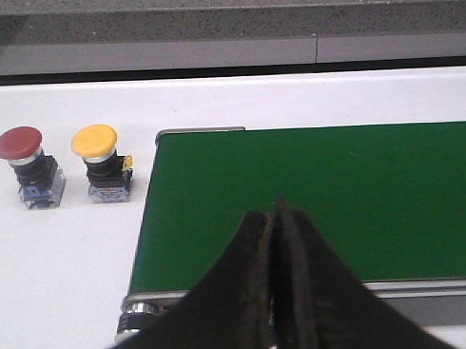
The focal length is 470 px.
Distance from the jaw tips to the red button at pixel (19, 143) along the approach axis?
27.9 cm

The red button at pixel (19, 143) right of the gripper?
No

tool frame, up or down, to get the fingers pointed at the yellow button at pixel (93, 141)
Down

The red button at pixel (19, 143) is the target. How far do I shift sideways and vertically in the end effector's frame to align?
21.0 cm to the left; 7.4 cm down

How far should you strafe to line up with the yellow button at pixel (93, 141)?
14.9 cm to the left

